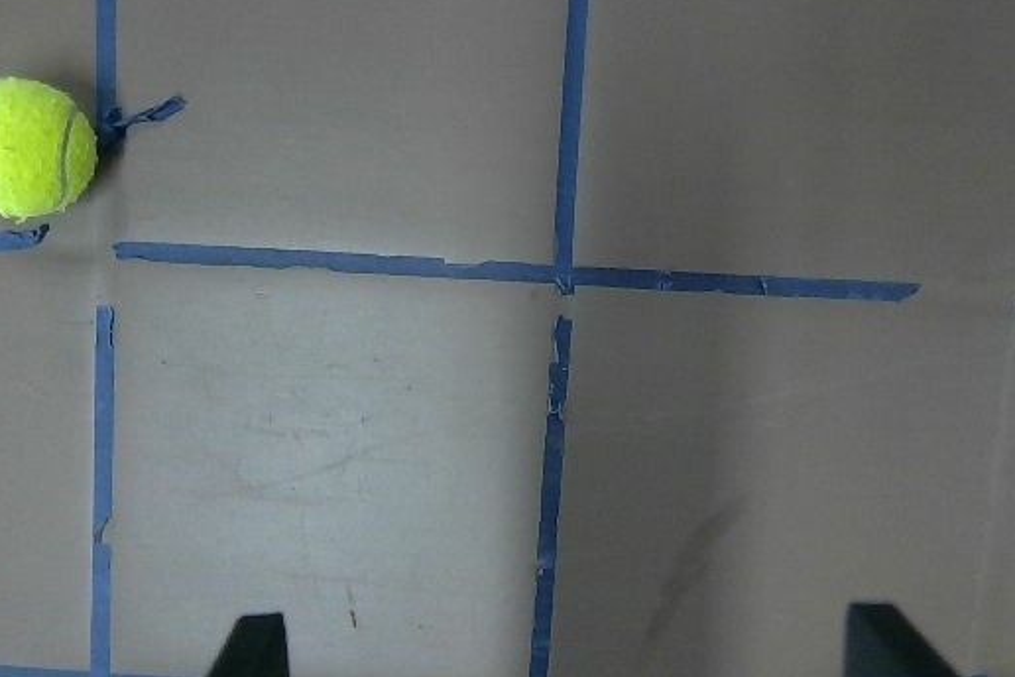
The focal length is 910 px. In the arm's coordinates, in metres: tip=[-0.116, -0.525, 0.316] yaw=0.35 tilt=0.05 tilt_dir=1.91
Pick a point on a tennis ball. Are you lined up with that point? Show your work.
Tennis ball: pixel (18, 142)
Spot straight below the gripper: (517, 376)
Error right in the image ≈ -0.225 m
Error up in the image ≈ 0.119 m
Image right, in the arm's axes = (cos(yaw), sin(yaw)) = (cos(0.35), sin(0.35)) = (0.939, 0.343)
Image up, in the arm's axes = (-sin(yaw), cos(yaw)) = (-0.343, 0.939)
Move = error right × image right + error up × image up = -0.225 × (0.939, 0.343) + 0.119 × (-0.343, 0.939) = (-0.252, 0.035) m
New position = tip + move = (-0.116, -0.525) + (-0.252, 0.035) = (-0.368, -0.490) m
Length of the move = √((-0.252)² + 0.035²) = 0.254 m
Lined up (within 0.02 m)? 0.254 ≥ 0.02, so no
